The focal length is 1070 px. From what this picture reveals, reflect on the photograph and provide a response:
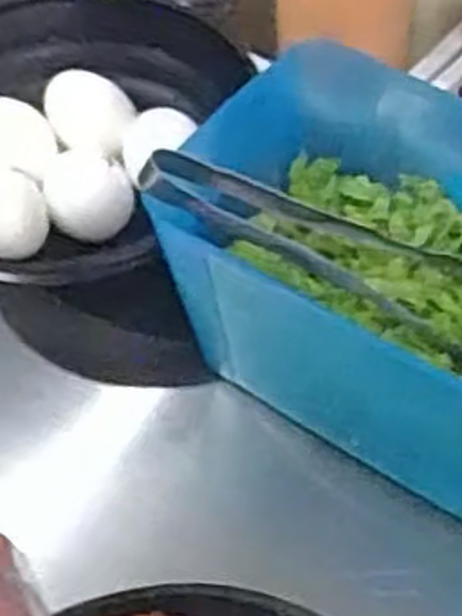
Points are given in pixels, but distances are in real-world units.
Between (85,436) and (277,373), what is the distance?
104 mm

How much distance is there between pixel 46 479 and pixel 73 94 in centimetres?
19.2

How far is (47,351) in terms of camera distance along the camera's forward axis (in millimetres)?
514

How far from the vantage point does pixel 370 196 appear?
1.583ft

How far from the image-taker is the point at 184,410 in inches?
19.19

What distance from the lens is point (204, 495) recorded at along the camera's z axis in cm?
47.0

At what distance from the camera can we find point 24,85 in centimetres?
55.7

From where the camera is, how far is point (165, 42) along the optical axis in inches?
21.91

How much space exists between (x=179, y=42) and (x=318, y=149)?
0.351 ft

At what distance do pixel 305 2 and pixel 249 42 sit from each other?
0.041 meters

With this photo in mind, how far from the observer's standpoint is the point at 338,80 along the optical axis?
461 mm

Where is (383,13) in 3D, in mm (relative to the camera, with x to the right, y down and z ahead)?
(73, -140, 515)

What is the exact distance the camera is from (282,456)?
1.536 ft

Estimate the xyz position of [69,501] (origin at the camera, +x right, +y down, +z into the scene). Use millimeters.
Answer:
(-71, 86, 482)

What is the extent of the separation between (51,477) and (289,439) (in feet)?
0.356

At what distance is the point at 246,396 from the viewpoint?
0.479 meters

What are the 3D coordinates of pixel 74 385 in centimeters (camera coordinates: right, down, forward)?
(-7.1, 3.6, 50.4)

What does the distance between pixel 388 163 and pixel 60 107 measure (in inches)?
6.81
